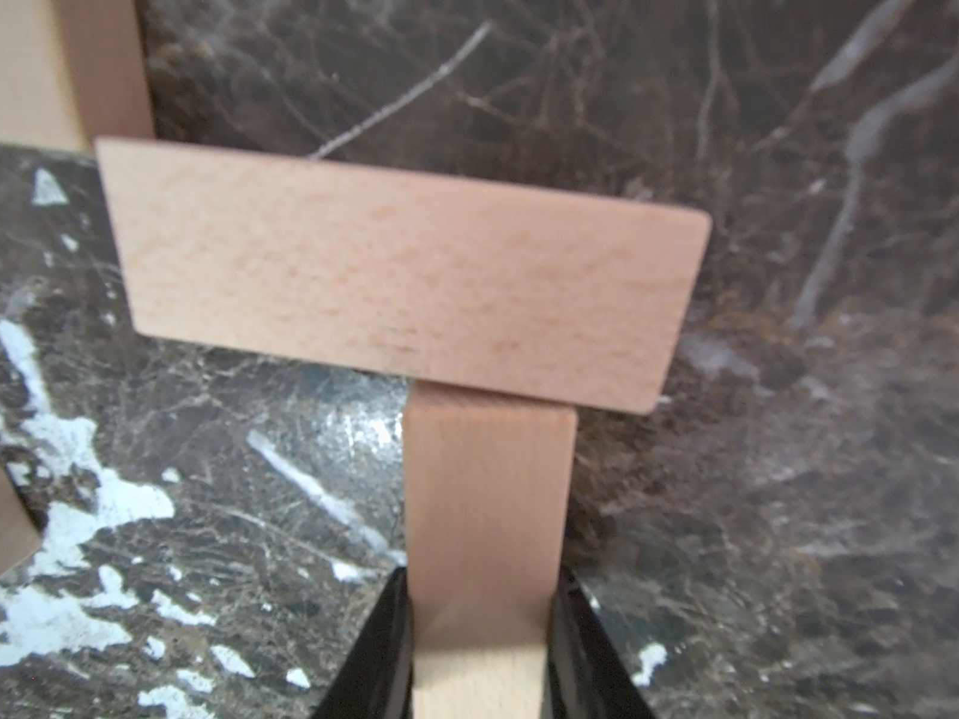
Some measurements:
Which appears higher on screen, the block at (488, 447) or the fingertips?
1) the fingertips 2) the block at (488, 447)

2

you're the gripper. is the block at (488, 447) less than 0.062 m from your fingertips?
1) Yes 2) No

1

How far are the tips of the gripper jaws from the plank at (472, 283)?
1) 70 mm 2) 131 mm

1

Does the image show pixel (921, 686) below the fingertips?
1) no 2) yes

2

